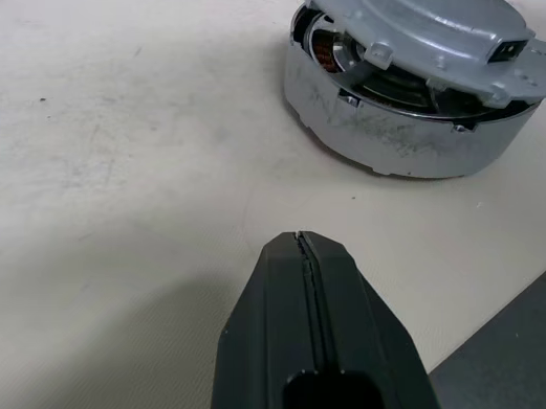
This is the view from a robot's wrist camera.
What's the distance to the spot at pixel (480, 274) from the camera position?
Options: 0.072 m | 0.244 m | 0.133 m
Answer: 0.133 m
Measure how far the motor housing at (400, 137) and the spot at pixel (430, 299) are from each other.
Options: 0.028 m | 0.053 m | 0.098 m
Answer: 0.053 m
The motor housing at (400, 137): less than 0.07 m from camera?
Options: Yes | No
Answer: No
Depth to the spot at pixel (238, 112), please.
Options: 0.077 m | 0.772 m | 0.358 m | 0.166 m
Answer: 0.166 m
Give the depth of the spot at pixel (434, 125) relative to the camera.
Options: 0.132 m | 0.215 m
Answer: 0.132 m
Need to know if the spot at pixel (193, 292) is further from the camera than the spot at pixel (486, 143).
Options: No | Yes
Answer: No
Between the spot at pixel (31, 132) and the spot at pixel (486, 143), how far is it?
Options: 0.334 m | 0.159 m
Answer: 0.159 m
